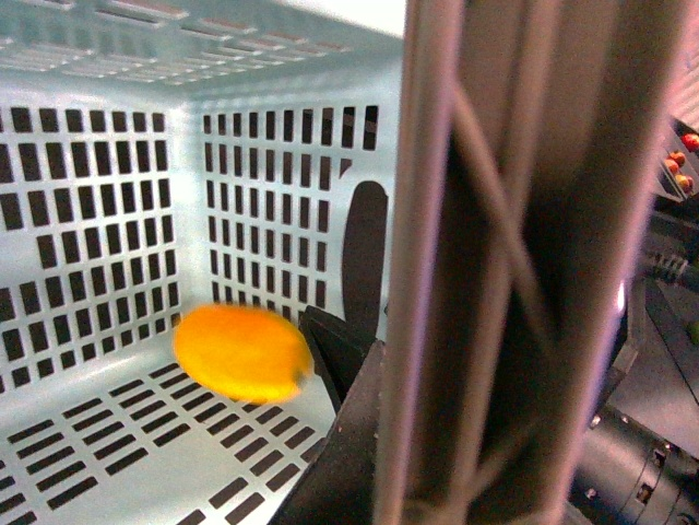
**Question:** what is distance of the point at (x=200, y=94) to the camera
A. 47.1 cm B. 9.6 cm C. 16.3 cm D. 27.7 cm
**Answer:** D

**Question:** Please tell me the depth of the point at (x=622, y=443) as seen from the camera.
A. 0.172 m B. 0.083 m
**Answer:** A

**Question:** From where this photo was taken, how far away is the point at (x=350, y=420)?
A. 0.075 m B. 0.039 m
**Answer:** A

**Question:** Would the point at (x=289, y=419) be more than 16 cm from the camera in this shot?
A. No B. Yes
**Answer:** B

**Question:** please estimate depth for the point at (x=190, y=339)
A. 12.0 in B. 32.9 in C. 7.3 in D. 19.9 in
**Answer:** A

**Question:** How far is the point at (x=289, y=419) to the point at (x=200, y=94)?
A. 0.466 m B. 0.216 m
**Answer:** B

